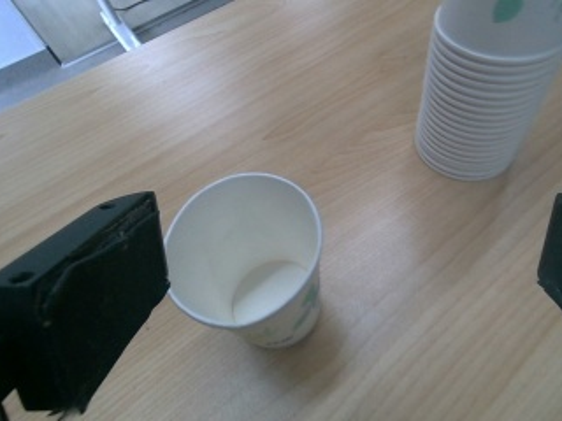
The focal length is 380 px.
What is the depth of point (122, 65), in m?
0.384
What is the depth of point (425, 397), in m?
0.197
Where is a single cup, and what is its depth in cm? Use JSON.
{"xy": [250, 258], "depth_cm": 23.9}
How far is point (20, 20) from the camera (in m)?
1.374
